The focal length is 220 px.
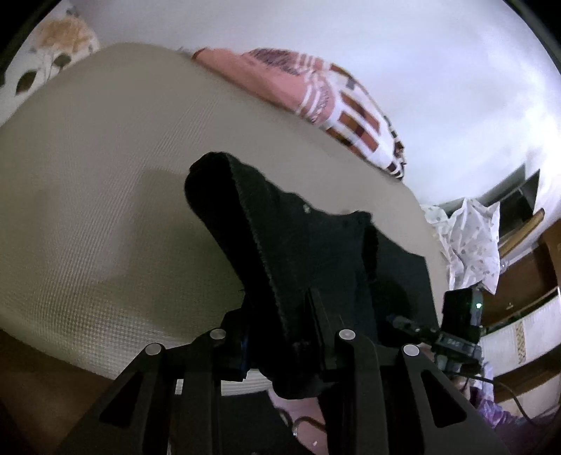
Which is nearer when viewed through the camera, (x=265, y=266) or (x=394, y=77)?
(x=265, y=266)

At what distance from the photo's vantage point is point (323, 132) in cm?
48.4

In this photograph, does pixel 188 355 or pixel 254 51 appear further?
pixel 254 51

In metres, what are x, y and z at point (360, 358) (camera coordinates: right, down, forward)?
(0.027, 0.043, 0.064)

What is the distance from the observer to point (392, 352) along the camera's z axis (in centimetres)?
6.9

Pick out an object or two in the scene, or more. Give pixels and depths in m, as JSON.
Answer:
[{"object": "beige mattress", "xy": [105, 175], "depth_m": 0.149}, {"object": "striped pink blanket", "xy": [316, 91], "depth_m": 0.401}]

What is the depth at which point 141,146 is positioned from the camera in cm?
18.8

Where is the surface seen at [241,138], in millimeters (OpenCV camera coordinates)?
(-62, -147, 294)

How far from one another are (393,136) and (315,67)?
1.300ft

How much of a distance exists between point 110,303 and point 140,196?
0.329 feet

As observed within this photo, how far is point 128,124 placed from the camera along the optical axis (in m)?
0.187

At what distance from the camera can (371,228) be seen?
0.346m

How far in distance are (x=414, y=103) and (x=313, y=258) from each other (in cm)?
74.6

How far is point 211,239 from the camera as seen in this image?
193mm

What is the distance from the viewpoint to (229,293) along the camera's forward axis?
179mm

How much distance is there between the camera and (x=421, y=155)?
752 mm

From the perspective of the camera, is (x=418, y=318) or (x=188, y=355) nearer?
(x=188, y=355)

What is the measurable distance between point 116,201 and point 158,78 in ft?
0.906
